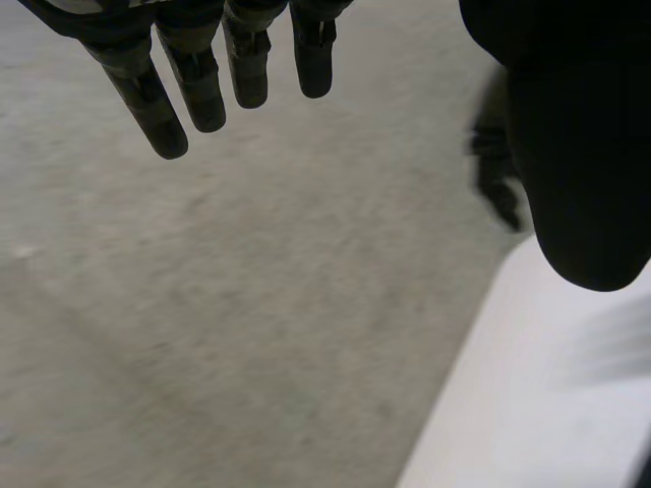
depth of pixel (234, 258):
0.72 m
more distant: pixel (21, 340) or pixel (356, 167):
pixel (356, 167)
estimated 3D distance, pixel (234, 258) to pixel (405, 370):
0.36 m
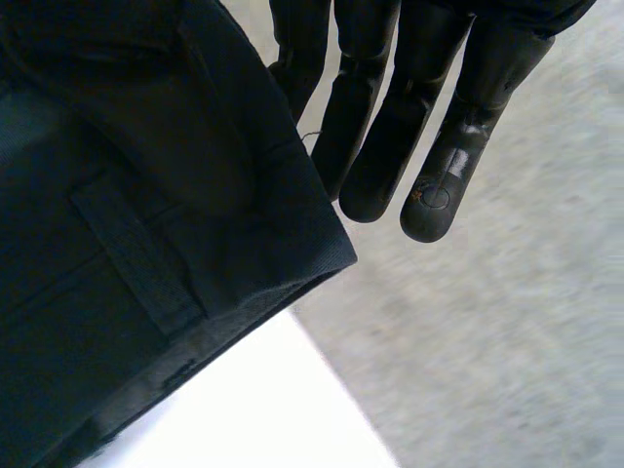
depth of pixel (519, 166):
0.53 m
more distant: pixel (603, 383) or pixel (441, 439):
pixel (441, 439)
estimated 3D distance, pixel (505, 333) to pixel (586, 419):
0.16 m
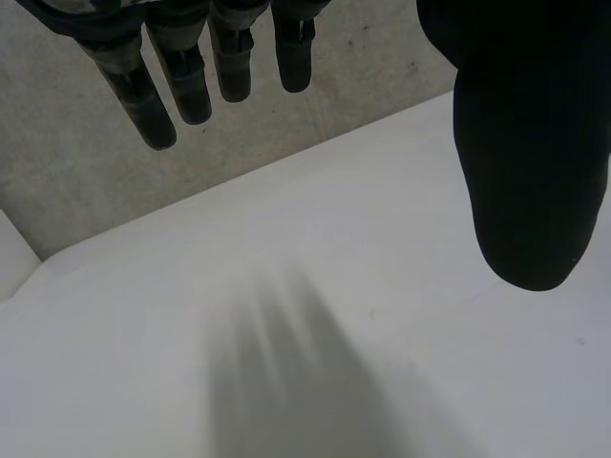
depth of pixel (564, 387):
0.17 m
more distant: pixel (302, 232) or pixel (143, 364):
pixel (302, 232)
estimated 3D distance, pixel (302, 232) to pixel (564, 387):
0.26 m
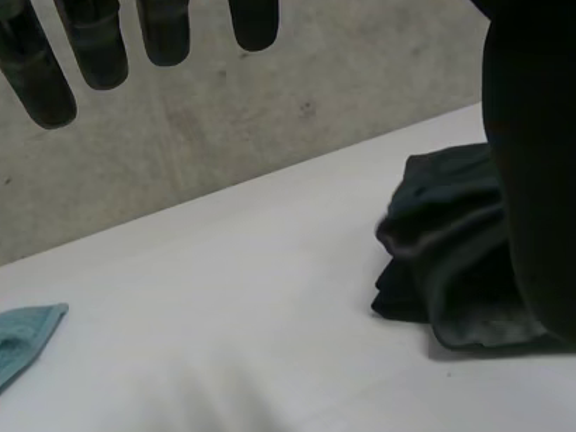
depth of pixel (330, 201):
0.60 m
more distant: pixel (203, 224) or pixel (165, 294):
pixel (203, 224)
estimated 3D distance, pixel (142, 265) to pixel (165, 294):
0.10 m
